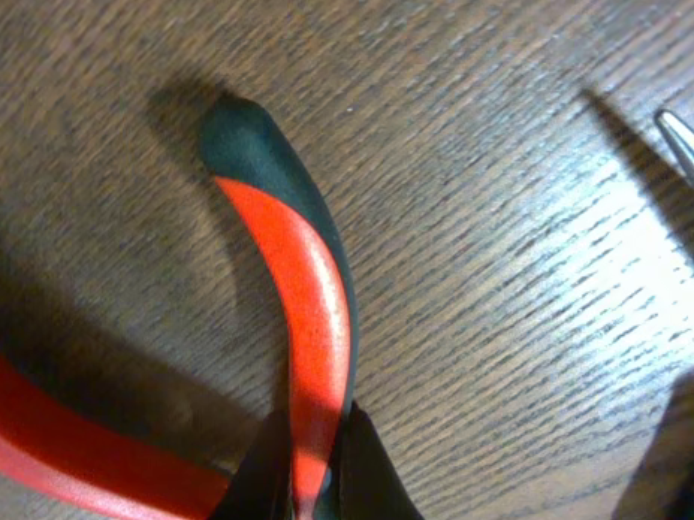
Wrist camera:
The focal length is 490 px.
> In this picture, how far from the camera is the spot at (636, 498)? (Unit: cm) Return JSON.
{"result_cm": 11.1}
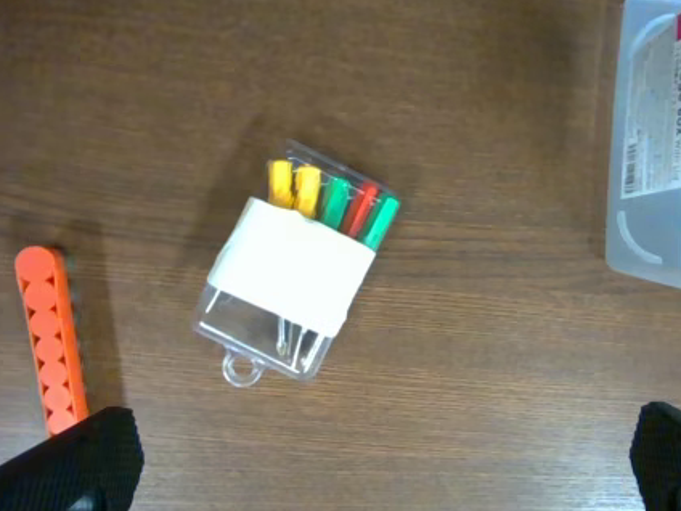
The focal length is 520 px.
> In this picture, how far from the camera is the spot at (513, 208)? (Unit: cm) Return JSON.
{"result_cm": 29.1}
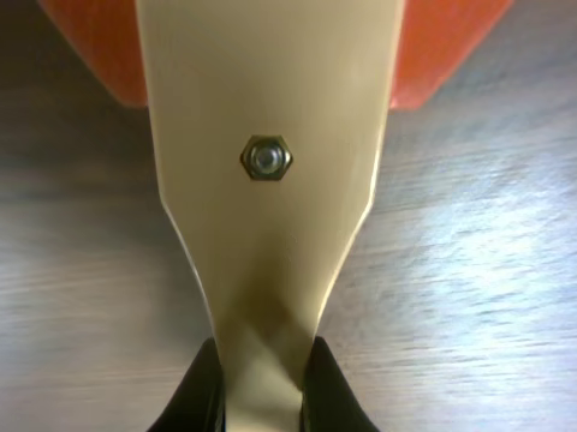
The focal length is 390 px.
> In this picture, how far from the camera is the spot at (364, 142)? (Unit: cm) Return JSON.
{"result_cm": 7.6}
